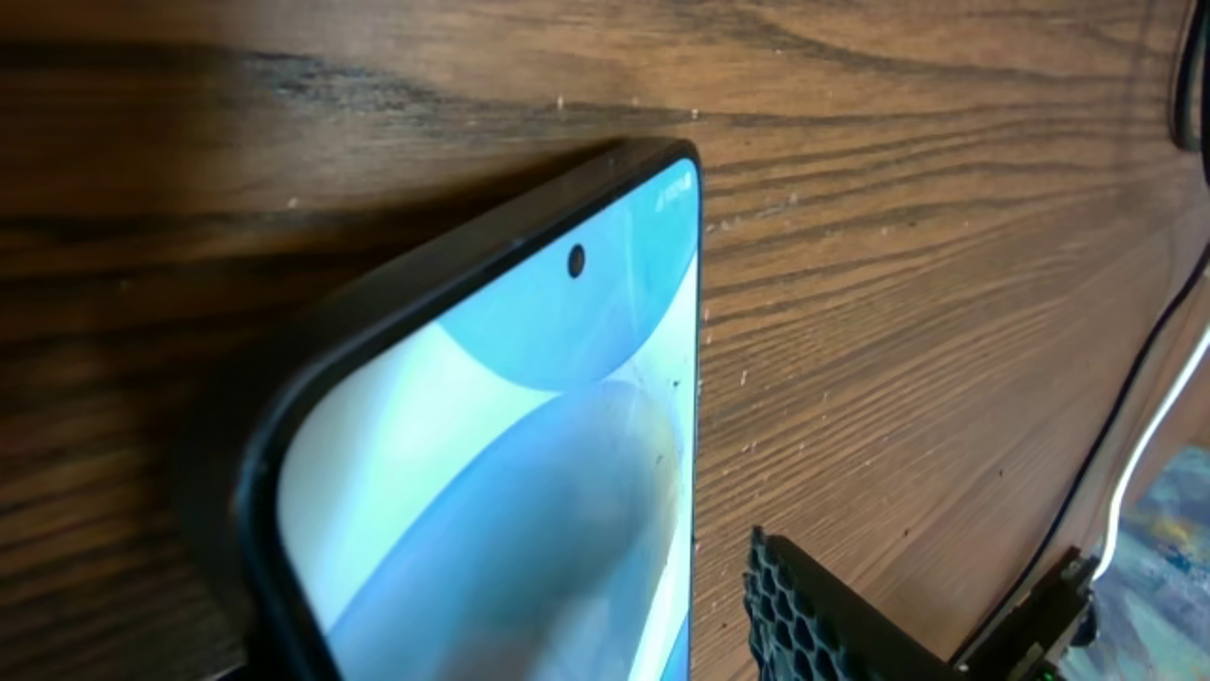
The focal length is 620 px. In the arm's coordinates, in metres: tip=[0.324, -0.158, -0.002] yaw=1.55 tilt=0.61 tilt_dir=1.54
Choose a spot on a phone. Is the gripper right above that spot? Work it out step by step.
Phone: pixel (435, 456)
Going straight down, the gripper lands at: (600, 559)
Gap right in the picture ≈ -0.027 m
Gap up in the picture ≈ 0.036 m
Picture right, in the arm's axes = (cos(yaw), sin(yaw)) = (cos(1.55), sin(1.55)) = (0.021, 1.000)
Picture up, in the arm's axes = (-sin(yaw), cos(yaw)) = (-1.000, 0.021)
Move = gap right × picture right + gap up × picture up = -0.027 × (0.021, 1.000) + 0.036 × (-1.000, 0.021) = (-0.037, -0.026) m
Goal = tip + move = (0.324, -0.158) + (-0.037, -0.026) = (0.287, -0.184) m
Distance to move = √((-0.037)² + (-0.026)²) = 0.045 m
Lined up (within 0.02 m)? 0.045 ≥ 0.02, so no
